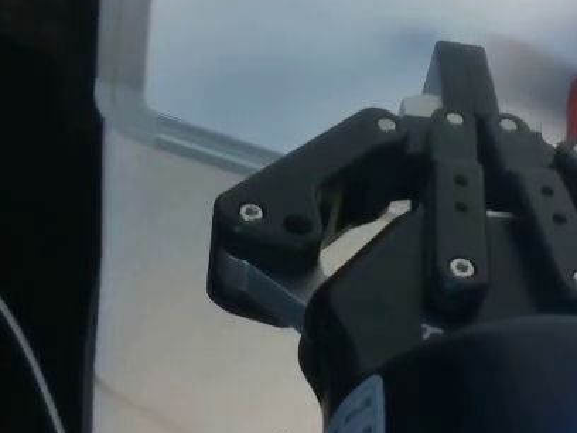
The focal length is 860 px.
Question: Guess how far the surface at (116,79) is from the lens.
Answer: 0.324 metres

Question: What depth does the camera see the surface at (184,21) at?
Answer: 0.300 metres

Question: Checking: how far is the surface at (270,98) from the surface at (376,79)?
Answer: 0.041 metres

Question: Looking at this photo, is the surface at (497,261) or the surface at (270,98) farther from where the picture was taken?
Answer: The surface at (270,98)

